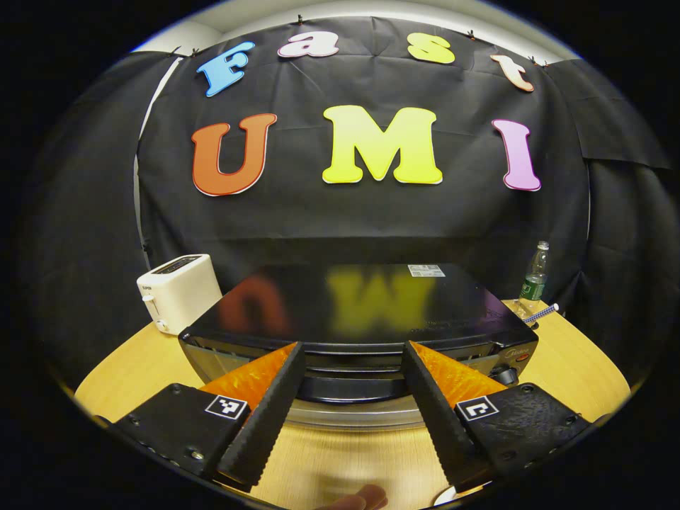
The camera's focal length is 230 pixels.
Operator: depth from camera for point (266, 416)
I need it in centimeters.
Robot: 6.9
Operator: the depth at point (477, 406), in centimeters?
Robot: 5.5
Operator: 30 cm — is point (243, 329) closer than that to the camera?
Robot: yes
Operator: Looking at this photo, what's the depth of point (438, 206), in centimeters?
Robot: 55.0
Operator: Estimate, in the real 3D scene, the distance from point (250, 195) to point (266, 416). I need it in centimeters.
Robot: 62.0
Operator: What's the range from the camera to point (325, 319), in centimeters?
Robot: 18.2
